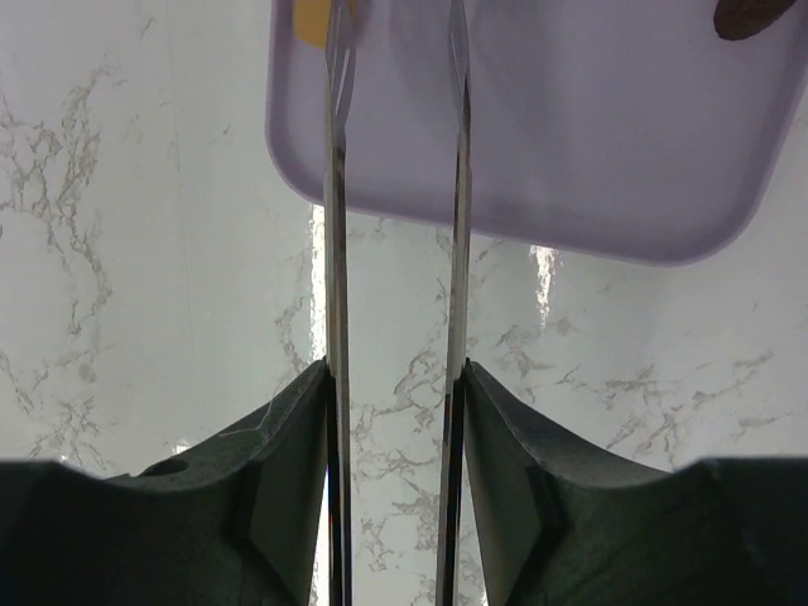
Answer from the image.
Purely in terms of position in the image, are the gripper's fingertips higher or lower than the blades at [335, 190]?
lower
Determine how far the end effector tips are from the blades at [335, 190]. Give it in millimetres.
128 mm
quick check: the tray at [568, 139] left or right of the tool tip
right
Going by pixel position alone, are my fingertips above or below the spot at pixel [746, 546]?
above
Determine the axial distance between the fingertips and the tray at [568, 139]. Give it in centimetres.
11.8 cm
